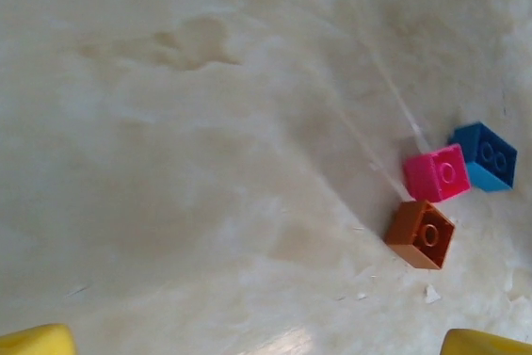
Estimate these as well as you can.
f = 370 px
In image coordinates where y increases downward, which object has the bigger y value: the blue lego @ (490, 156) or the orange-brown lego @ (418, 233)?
the orange-brown lego

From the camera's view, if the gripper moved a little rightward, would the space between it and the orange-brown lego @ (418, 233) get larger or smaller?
smaller

